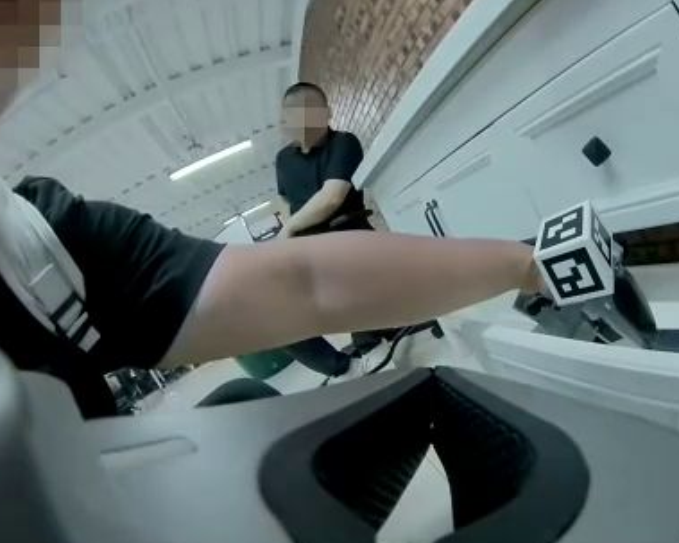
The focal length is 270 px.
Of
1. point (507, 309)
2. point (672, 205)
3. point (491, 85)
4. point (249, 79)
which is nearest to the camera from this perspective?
point (672, 205)

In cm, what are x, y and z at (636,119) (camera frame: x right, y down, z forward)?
(29.8, -15.8, 14.0)

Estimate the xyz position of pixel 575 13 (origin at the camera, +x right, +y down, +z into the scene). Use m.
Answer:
(0.228, -0.280, 0.135)

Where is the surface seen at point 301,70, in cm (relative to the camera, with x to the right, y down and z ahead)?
(-52.6, -206.3, 250.8)

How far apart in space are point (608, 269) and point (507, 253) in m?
0.109

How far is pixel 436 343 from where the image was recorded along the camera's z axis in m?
1.239

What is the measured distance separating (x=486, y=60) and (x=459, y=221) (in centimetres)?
34.6

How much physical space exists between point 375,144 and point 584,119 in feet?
1.710

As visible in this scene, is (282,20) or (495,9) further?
(282,20)

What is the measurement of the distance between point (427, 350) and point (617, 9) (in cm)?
132.5

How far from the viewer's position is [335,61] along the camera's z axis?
169.6 centimetres

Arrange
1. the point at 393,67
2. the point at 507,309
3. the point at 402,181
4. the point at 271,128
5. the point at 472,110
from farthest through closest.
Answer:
1. the point at 271,128
2. the point at 393,67
3. the point at 402,181
4. the point at 507,309
5. the point at 472,110

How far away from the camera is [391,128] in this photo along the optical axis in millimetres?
547

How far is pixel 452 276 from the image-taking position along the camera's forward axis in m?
0.265

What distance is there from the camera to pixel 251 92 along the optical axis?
310.3 centimetres

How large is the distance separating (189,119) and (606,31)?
4189mm

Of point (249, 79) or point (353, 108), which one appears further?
point (249, 79)

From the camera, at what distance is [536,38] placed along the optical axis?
195 millimetres

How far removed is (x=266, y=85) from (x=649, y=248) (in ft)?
12.786

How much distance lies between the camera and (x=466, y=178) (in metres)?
0.458

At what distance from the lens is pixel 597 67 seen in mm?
149

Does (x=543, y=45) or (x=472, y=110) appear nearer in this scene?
(x=543, y=45)

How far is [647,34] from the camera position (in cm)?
8.3
